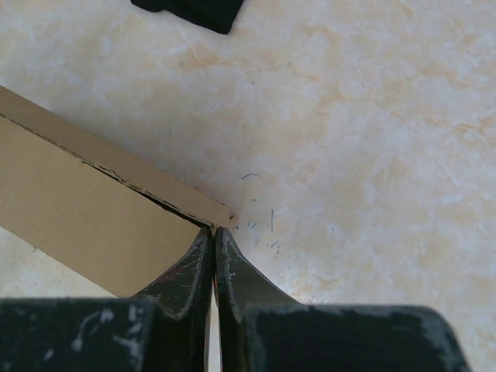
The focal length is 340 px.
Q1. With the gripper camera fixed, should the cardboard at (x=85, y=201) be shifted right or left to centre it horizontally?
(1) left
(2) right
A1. (2) right

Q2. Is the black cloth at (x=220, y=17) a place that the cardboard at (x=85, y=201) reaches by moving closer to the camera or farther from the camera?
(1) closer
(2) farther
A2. (2) farther

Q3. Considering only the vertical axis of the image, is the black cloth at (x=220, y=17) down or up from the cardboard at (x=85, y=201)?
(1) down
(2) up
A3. (2) up

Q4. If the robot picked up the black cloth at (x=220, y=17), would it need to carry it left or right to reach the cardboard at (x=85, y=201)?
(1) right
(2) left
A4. (2) left

